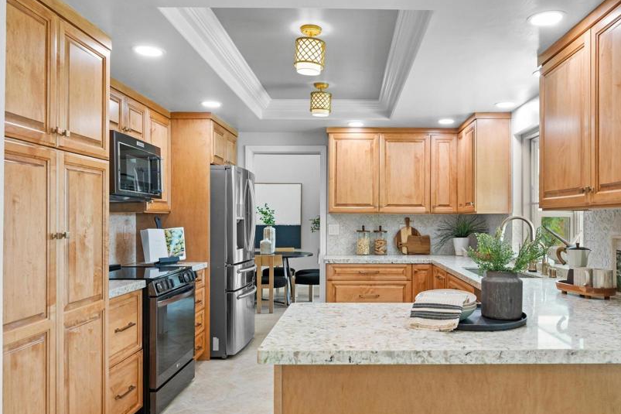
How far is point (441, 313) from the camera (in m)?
1.72
